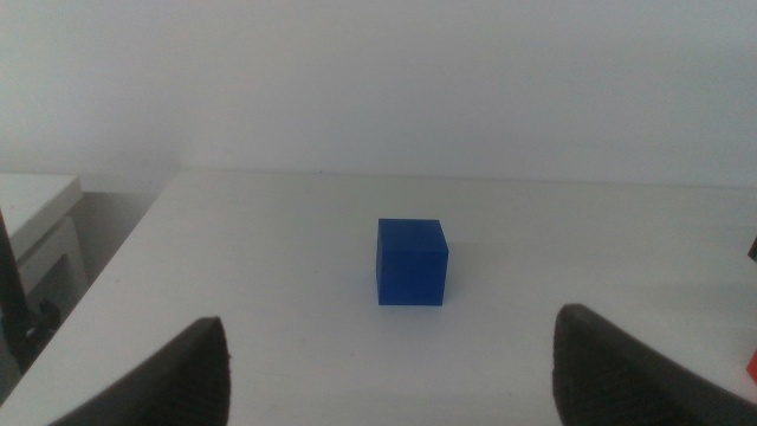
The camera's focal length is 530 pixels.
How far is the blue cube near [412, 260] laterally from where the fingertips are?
I'd say 0.8 inches right.
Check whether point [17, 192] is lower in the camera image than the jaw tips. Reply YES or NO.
NO.
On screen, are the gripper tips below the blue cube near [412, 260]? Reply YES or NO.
YES.
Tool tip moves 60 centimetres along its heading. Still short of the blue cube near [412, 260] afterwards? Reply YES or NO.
NO
